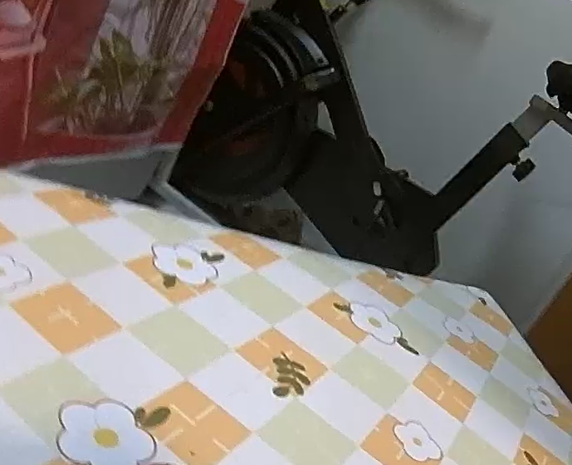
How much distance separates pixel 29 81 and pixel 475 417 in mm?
879

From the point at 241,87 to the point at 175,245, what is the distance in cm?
101.5

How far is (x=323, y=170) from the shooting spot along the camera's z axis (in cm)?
146.5

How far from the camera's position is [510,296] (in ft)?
5.059

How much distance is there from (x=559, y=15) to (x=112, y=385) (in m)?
1.430

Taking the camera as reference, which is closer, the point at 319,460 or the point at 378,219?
the point at 319,460

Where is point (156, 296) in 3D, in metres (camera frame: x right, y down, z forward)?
(-0.095, 0.046, 0.447)

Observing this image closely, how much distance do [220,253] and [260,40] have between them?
3.315ft

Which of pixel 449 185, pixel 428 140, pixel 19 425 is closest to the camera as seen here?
pixel 19 425

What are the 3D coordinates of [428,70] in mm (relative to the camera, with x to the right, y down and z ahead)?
(369, -425, 1548)

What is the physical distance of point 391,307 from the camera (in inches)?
23.68

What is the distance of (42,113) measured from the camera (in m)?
1.056

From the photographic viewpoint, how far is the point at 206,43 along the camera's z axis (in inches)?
51.74

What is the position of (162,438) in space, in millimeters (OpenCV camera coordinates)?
(-70, 116, 334)

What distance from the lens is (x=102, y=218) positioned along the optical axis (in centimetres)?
51.0

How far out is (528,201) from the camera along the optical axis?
148.0 centimetres

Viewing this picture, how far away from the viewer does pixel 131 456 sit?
313 mm

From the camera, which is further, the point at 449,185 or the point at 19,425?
the point at 449,185

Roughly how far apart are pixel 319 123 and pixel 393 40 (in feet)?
1.110

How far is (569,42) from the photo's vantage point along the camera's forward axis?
4.475 feet

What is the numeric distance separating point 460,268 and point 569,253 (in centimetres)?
29.8

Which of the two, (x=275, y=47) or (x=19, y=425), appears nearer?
(x=19, y=425)

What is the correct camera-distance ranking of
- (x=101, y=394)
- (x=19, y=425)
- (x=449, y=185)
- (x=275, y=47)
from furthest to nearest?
(x=275, y=47)
(x=449, y=185)
(x=101, y=394)
(x=19, y=425)
